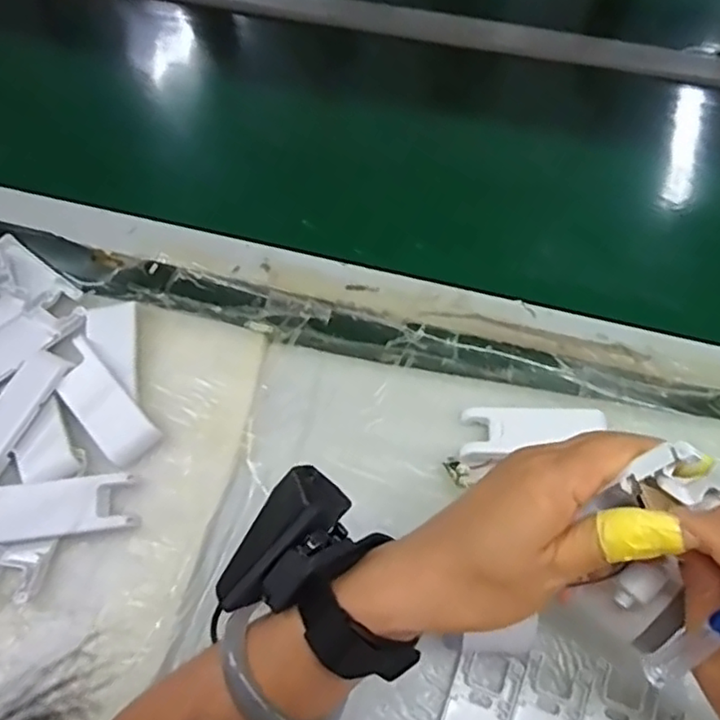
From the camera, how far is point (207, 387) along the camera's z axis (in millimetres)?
494

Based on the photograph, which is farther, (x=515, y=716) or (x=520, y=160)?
(x=520, y=160)

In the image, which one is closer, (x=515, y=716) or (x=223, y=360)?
(x=515, y=716)

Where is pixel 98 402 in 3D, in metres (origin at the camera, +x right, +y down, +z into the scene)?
(-0.191, 0.032, 0.481)

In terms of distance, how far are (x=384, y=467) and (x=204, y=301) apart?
212mm

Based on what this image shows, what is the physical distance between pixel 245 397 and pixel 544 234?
0.94m

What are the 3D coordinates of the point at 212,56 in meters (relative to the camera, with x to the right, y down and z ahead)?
(-0.243, -0.502, 1.100)

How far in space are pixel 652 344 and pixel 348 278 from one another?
0.25m

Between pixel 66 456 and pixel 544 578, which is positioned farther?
pixel 66 456

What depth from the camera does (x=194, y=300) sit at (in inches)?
21.51

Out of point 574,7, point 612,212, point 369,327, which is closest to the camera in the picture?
point 369,327

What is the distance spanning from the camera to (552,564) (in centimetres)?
24.3

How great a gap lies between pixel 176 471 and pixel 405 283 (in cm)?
23.3

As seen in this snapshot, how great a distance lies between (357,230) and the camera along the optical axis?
1.39 metres

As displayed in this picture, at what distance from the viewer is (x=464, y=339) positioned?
0.50 metres

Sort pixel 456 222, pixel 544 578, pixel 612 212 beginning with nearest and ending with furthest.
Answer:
pixel 544 578 < pixel 612 212 < pixel 456 222

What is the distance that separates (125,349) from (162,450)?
0.09m

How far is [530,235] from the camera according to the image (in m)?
1.28

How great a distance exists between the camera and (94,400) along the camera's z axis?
18.98 inches

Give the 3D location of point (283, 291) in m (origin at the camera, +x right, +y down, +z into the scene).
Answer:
(-0.062, -0.056, 0.541)

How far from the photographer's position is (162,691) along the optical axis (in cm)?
32.2

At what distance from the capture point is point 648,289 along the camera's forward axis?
3.775 ft

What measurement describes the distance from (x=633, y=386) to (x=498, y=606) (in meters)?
0.28
